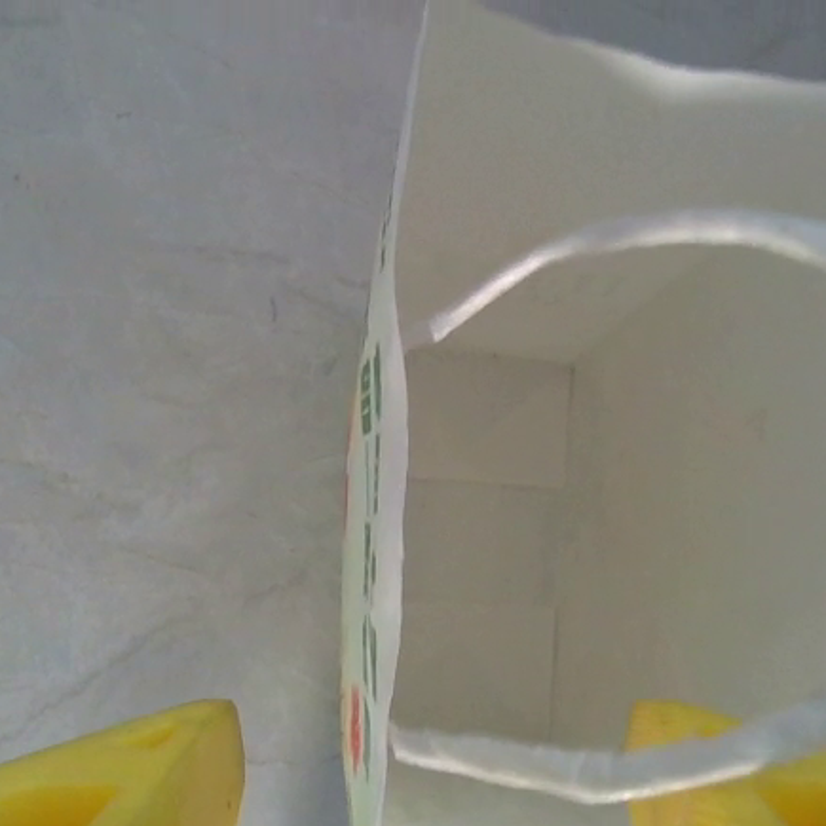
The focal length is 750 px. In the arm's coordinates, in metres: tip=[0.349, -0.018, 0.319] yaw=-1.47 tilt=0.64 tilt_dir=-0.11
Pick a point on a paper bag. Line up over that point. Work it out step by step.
Paper bag: at (680, 447)
Spot straight below the gripper: (339, 622)
Error right in the picture ≈ 0.125 m
Error up in the picture ≈ 0.071 m
Picture right, in the arm's axes = (cos(yaw), sin(yaw)) = (cos(-1.47), sin(-1.47)) = (0.101, -0.995)
Picture up, in the arm's axes = (-sin(yaw), cos(yaw)) = (0.995, 0.101)
Move = error right × picture right + error up × picture up = 0.125 × (0.101, -0.995) + 0.071 × (0.995, 0.101) = (0.083, -0.117) m
New position = tip + move = (0.349, -0.018) + (0.083, -0.117) = (0.432, -0.135) m
Length of the move = √(0.083² + (-0.117)²) = 0.143 m
Lined up before the move (within 0.02 m)? 0.143 ≥ 0.02, so no
